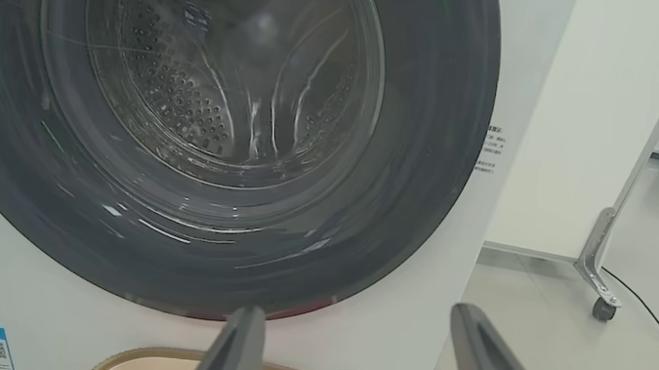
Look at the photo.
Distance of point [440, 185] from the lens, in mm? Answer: 393 millimetres.
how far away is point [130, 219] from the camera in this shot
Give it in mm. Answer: 431 millimetres.
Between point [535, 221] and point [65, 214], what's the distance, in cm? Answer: 93.2 centimetres.
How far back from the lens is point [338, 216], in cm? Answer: 42.5 centimetres.
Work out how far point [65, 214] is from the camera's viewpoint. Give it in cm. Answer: 42.0 centimetres.
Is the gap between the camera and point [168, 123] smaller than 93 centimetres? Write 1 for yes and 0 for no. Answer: 1
